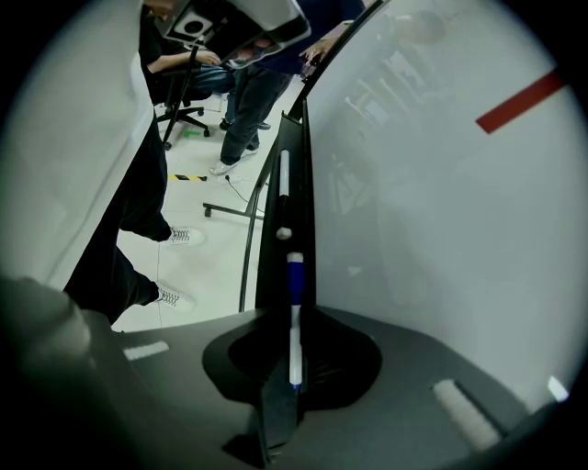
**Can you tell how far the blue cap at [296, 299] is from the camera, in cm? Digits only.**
11.2

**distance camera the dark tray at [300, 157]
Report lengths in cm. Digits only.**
16.9

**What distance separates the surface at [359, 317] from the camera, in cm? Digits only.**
6.7

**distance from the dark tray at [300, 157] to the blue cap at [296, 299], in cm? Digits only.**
16.8

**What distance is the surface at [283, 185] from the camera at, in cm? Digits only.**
13.3

